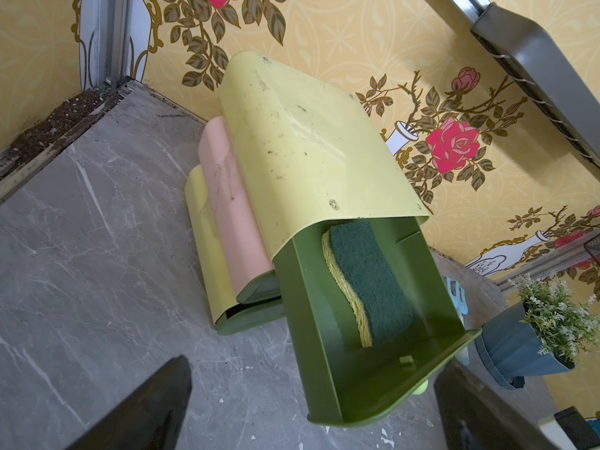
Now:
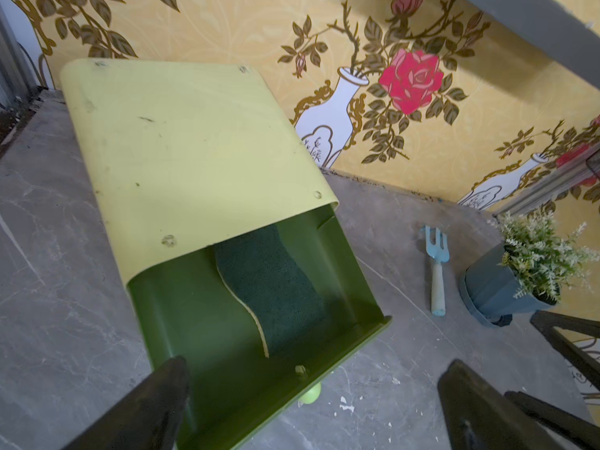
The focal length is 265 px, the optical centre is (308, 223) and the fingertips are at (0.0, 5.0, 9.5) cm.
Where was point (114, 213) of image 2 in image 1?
[288, 171]
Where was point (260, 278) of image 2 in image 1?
[367, 268]
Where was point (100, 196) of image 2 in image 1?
[274, 156]
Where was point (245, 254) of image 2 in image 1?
[354, 244]
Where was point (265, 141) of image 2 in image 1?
[377, 153]
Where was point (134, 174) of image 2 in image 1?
[302, 145]
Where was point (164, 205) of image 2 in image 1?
[325, 175]
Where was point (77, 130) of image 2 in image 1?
[249, 103]
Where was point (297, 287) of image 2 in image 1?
[392, 286]
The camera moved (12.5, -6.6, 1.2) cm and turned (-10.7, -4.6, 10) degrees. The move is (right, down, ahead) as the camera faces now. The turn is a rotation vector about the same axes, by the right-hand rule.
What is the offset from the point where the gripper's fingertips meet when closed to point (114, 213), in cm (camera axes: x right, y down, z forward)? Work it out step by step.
Same point in image 1: (288, 171)
Lens distortion: small
Without the rotation = (288, 171) rotated by (10.7, 4.6, -10) degrees = (295, 120)
Shift in x = 295 - 114 = 181 px
Pixels from centre = 295 - 308 = -13 px
Depth = (focal length · move right - pixels from centre · move ahead) / shift = (265 · 12.5 - (-13) · 1.2) / 181 = (3312.5 - (-15.6)) / 181 = 3328.1 / 181 = 18.4 cm
Right of the camera ≈ -13.6 cm
Down from the camera ≈ -0.6 cm
From the fingertips = (right, down, depth) - fingertips = (-13.6, -0.6, 18.4) - (0.0, 5.0, 9.5) = (-13.6, -5.6, 8.9) cm
Would the fingertips close on that exact spot? no
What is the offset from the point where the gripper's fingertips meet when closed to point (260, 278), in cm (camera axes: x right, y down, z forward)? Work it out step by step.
Same point in image 1: (367, 268)
Lens distortion: small
Without the rotation = (367, 268) rotated by (10.7, 4.6, -10) degrees = (392, 206)
Shift in x = 392 - 260 = 132 px
Pixels from centre = 392 - 308 = 84 px
Depth = (focal length · move right - pixels from centre · move ahead) / shift = (265 · 12.5 - 84 · 1.2) / 132 = (3312.5 - 100.8) / 132 = 3211.7 / 132 = 24.3 cm
Right of the camera ≈ -4.4 cm
Down from the camera ≈ 4.7 cm
From the fingertips = (right, down, depth) - fingertips = (-4.4, 4.7, 24.3) - (0.0, 5.0, 9.5) = (-4.4, -0.3, 14.8) cm
Would the fingertips close on that exact spot? no
